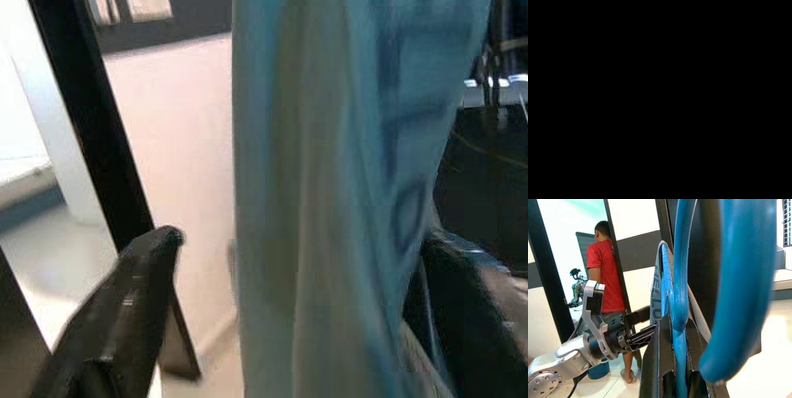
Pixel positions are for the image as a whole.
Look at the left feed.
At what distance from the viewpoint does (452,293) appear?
0.082 m

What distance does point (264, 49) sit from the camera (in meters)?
0.091

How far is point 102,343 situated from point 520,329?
69mm

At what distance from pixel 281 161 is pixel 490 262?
47 millimetres

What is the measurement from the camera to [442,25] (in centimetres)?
8.0

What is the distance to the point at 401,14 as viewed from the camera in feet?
0.257

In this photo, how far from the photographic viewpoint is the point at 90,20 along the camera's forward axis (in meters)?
0.904

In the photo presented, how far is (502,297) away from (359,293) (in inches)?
0.99

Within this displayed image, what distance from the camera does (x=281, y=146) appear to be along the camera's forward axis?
0.303ft

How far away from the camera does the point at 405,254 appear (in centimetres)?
8.1

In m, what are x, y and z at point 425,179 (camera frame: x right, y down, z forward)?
(0.032, -0.004, 0.083)

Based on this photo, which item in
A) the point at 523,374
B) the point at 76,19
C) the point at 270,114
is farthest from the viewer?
the point at 76,19

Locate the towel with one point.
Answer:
(348, 201)

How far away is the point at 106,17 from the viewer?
933 mm

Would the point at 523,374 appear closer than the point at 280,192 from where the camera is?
Yes

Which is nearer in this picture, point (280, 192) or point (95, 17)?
point (280, 192)

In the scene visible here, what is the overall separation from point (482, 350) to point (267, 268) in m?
0.047

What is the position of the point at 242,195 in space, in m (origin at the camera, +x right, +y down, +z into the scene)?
(-0.005, -0.001, 0.103)
